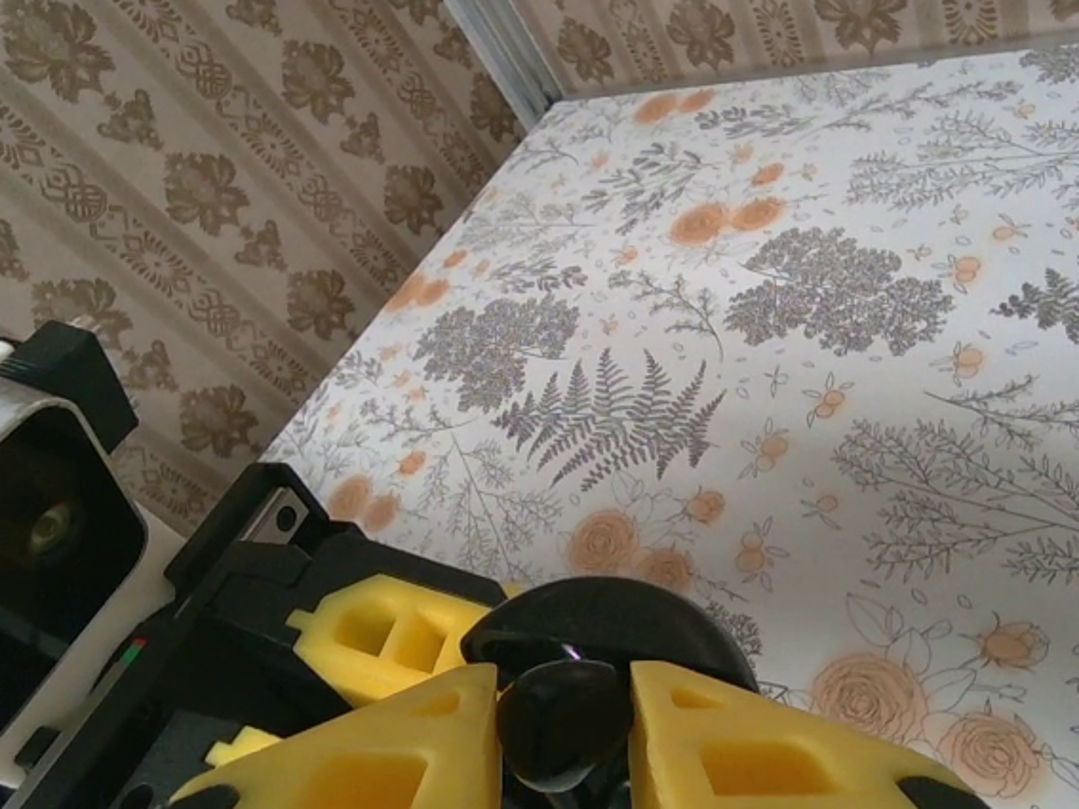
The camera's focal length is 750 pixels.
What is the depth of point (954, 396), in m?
0.33
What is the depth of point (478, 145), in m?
0.78
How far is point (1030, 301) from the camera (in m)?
0.34
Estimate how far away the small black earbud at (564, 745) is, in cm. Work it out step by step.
Real span ~ 1.5 cm
Opposite edges: (564, 659), (564, 792)
Span in the image = 792 - 659 = 133 px
Distance = focal length * real span / span in the image = 750 * 1.5 / 133 = 8.5 cm
